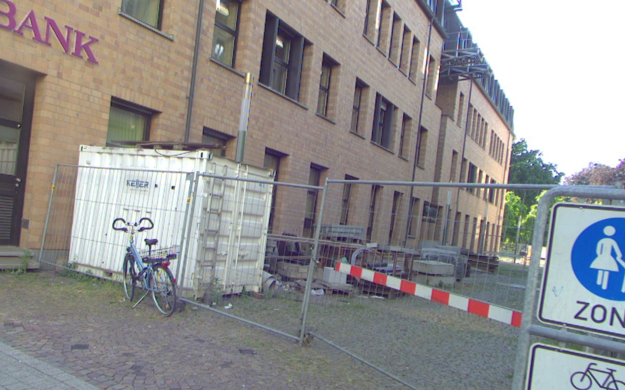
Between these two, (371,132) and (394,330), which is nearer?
(394,330)

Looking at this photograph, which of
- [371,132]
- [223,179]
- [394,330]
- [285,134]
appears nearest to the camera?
[223,179]

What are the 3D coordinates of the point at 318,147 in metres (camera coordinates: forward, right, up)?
(18.80, 0.15, 1.60)

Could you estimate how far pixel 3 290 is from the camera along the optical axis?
7045 mm

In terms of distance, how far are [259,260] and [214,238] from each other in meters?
1.55

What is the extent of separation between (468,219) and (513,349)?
35.5 meters

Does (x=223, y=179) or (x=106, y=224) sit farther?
(x=106, y=224)

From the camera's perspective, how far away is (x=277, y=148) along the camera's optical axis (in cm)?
1637

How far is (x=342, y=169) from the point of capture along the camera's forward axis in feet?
68.2

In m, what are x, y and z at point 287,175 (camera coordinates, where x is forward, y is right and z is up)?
(17.13, -0.85, 0.61)

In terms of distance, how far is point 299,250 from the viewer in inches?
571

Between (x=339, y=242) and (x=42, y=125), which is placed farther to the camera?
(x=339, y=242)

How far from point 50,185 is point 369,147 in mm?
15698

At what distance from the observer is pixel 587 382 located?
22.2 ft

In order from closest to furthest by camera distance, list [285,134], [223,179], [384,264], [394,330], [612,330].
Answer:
[612,330] → [223,179] → [394,330] → [384,264] → [285,134]

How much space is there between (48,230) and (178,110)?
4317 millimetres

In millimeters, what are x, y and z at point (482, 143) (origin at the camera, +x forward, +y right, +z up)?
(43901, 13293, 3842)

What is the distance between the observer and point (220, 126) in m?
13.7

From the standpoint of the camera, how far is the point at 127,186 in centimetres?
872

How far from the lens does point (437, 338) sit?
26.1 feet

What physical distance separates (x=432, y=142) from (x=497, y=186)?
2439 centimetres

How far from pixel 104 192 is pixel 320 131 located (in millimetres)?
10791

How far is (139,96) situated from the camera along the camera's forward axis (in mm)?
11149
